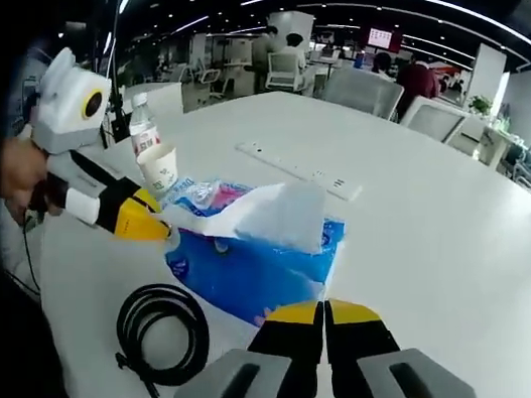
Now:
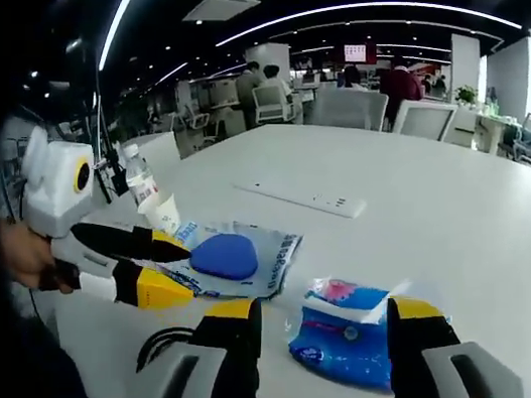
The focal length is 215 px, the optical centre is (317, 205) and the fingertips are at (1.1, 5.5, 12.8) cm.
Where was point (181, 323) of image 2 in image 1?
[167, 281]
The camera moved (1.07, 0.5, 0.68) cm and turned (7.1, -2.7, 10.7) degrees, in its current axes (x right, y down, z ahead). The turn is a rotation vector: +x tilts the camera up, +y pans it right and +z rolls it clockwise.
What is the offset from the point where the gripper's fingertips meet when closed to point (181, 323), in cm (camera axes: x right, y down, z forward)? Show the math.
Match in image 1: (167, 281)
Lens distortion: too large to triangulate
Depth ≈ 18.8 cm
Right of the camera ≈ -16.2 cm
Down from the camera ≈ 14.2 cm
From the fingertips = (right, down, depth) − fingertips = (-16.2, 14.2, 18.8) − (1.1, 5.5, 12.8) = (-17.3, 8.7, 6.0) cm
Between the fingers? no
